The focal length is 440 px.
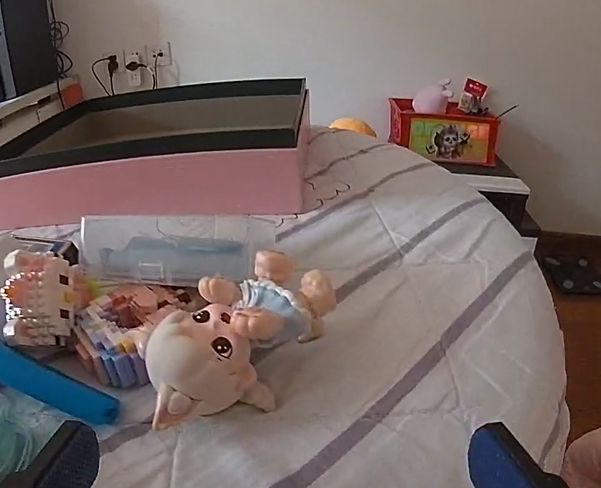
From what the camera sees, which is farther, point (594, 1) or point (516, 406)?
point (594, 1)

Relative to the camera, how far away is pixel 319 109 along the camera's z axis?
1.47 meters

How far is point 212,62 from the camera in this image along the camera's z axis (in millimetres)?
1396

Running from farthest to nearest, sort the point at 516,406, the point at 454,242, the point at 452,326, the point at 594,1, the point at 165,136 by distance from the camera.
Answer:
the point at 594,1 → the point at 165,136 → the point at 454,242 → the point at 452,326 → the point at 516,406

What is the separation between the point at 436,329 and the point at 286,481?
0.10 meters

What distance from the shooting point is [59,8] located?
126.8 centimetres

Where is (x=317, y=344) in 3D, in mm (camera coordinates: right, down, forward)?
(7, 43, 186)

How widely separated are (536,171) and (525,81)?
0.36 metres

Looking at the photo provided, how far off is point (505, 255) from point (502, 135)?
1.43m

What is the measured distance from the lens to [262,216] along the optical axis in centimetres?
30.2

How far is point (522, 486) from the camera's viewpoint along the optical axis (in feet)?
0.26

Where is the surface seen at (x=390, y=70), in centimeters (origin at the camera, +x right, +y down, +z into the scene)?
(30.5, -59.0, 139.6)

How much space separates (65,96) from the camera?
132.0cm

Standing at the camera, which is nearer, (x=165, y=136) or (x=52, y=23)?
(x=165, y=136)

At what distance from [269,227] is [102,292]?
0.12 metres

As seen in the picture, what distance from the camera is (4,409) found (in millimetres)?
139

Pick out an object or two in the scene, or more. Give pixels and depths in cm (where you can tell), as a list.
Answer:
- clear plastic case (174, 248)
- blue plastic marker-like tube (24, 374): 14.4 cm
- blue dress (277, 310): 16.2 cm

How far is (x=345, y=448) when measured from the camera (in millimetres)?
139
